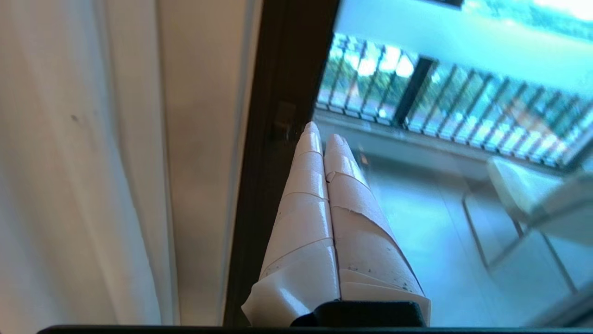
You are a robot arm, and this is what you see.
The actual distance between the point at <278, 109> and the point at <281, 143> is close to six centimetres.
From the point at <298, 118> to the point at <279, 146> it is six centimetres.
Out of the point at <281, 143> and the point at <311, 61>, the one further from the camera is the point at <281, 143>.
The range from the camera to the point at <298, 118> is fifty-one centimetres.
